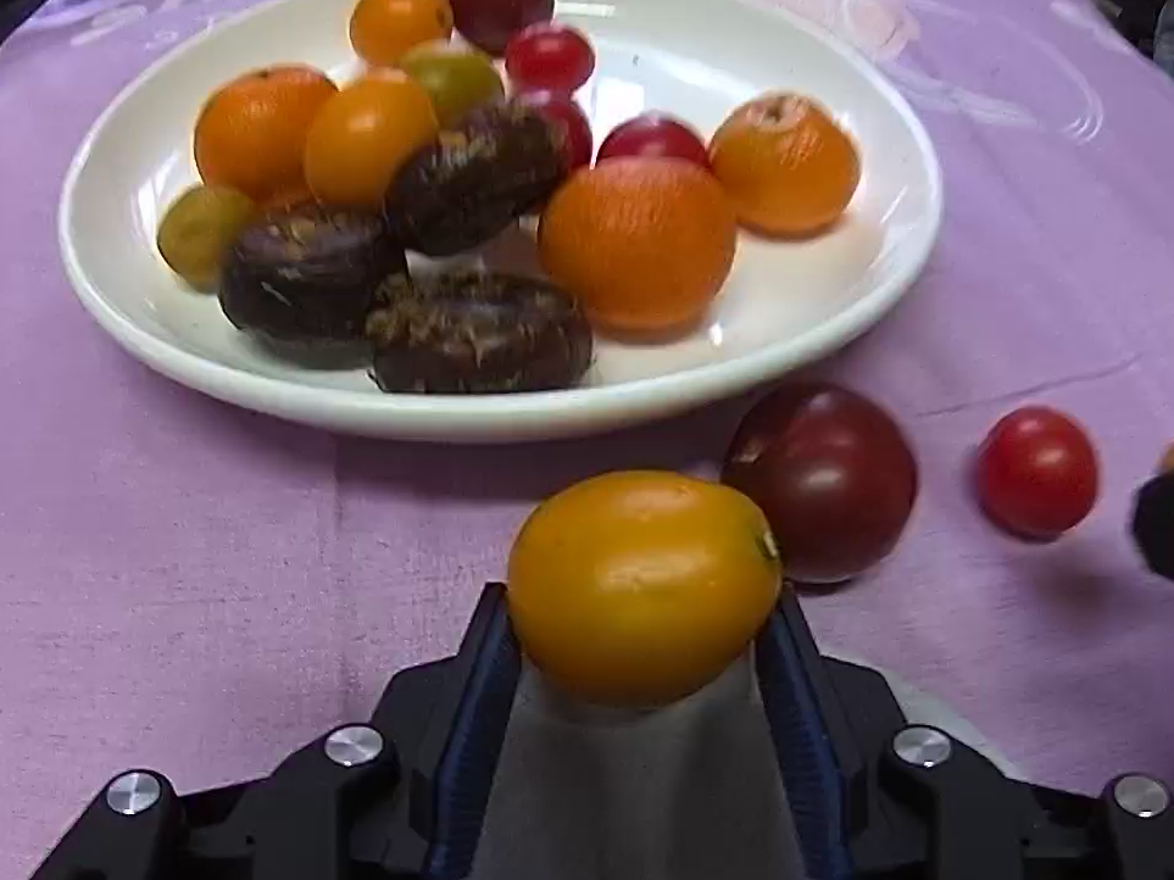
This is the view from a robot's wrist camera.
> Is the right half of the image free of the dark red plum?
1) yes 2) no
2
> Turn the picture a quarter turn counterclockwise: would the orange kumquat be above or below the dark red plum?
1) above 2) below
2
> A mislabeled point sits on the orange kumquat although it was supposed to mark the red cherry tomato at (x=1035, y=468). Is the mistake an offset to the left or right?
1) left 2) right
1
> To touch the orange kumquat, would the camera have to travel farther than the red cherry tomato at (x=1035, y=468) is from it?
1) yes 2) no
2
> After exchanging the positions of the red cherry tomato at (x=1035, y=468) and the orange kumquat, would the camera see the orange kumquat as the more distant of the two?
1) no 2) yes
2
